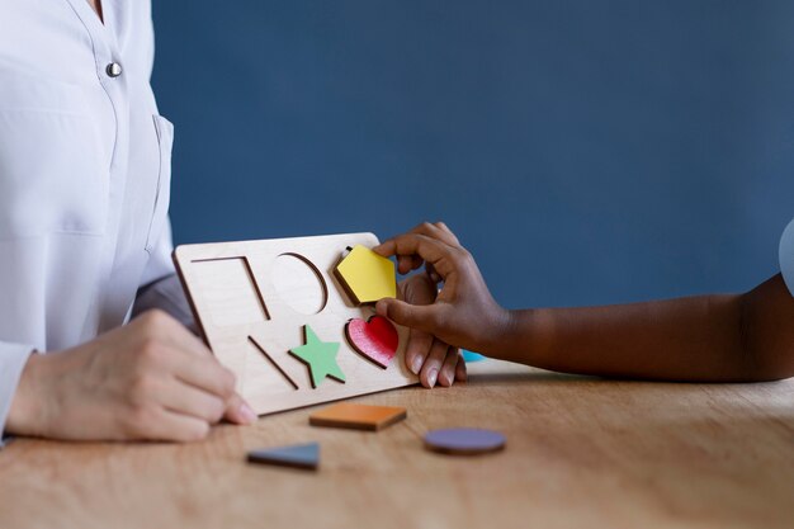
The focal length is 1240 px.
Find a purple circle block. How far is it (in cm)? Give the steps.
Pixel: (464, 440)
Edge pixels: (425, 440), (505, 442)
Apparent size = √((505 - 425)² + (442 - 440)²) = 80 px
Real size ≈ 4.4 cm
Depth = focal length · real size / apparent size = 1240 · 4.4 / 80 = 68.2 cm
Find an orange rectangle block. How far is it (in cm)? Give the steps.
Pixel: (358, 416)
Edge pixels: (308, 417), (407, 415)
Apparent size = √((407 - 308)² + (417 - 415)²) = 99 px
Real size ≈ 5.9 cm
Depth = focal length · real size / apparent size = 1240 · 5.9 / 99 = 73.9 cm
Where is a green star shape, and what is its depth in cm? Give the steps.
Pixel: (318, 358)
Edge pixels: (303, 326), (339, 381)
Apparent size = √((339 - 303)² + (381 - 326)²) = 66 px
Real size ≈ 4.3 cm
Depth = focal length · real size / apparent size = 1240 · 4.3 / 66 = 80.8 cm
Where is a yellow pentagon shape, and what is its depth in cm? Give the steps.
Pixel: (367, 275)
Edge pixels: (343, 259), (396, 296)
Apparent size = √((396 - 343)² + (296 - 259)²) = 65 px
Real size ≈ 4.7 cm
Depth = focal length · real size / apparent size = 1240 · 4.7 / 65 = 89.7 cm
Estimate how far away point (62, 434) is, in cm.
70.2
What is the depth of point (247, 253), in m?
0.85
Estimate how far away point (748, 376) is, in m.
0.90
